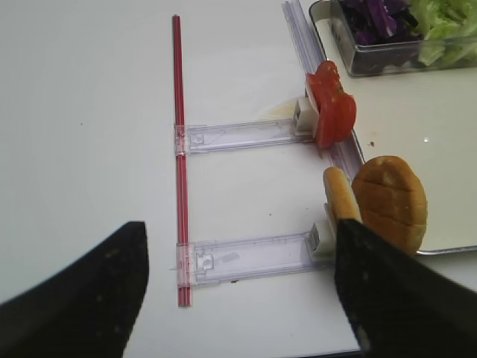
the bun halves at pixel (387, 202) forward separation from fingertips along the gripper's pointing direction (cm)	15
left or right from the fingertips to the bun halves at pixel (387, 202)	right
